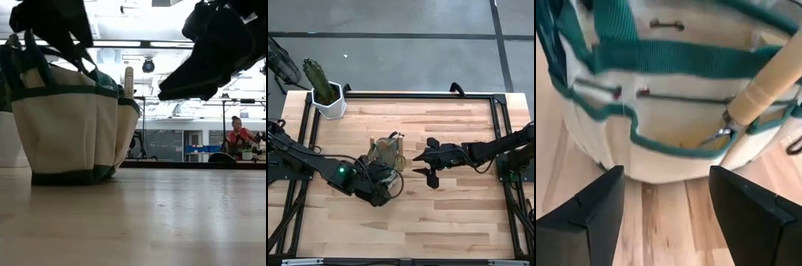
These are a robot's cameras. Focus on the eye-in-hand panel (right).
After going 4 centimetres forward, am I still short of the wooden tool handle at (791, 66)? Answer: no
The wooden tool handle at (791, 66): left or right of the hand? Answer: right
